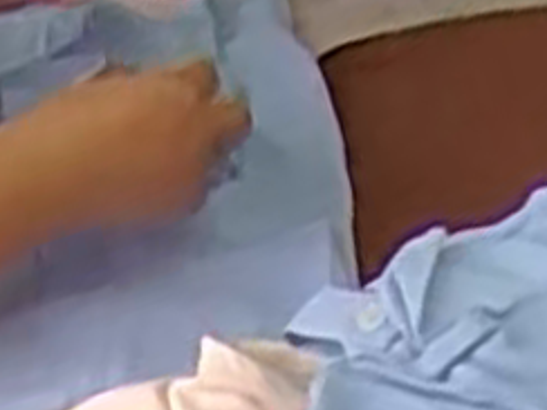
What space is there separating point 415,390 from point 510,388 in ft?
0.092

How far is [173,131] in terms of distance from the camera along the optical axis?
2.502ft

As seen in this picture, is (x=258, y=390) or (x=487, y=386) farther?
(x=258, y=390)

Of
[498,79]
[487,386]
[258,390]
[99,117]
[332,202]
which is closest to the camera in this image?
[487,386]

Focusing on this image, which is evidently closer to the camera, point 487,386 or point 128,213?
point 487,386

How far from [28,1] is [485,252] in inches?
17.76

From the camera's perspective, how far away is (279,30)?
1.130m

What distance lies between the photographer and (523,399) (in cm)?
49.1

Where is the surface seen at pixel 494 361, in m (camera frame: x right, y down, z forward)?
(0.066, 0.047, 0.504)

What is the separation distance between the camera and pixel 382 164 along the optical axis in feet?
3.461

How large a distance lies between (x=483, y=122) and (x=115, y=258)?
385mm

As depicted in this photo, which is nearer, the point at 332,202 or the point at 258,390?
the point at 258,390

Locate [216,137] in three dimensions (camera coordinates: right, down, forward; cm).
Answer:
(-2.7, -3.2, 78.5)

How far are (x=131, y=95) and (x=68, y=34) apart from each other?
0.258 metres

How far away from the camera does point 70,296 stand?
0.767 metres

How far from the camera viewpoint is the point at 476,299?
1.722 ft

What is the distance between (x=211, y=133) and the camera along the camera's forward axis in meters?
0.780

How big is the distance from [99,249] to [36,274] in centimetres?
3.2

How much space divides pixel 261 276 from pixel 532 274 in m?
0.287

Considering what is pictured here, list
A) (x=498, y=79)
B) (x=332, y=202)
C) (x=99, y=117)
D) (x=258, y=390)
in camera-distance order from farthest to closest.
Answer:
1. (x=498, y=79)
2. (x=332, y=202)
3. (x=99, y=117)
4. (x=258, y=390)

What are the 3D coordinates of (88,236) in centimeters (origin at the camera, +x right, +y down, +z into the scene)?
(-8.6, 1.5, 76.8)

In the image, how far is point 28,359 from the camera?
2.434ft

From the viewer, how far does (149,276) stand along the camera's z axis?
2.592 ft
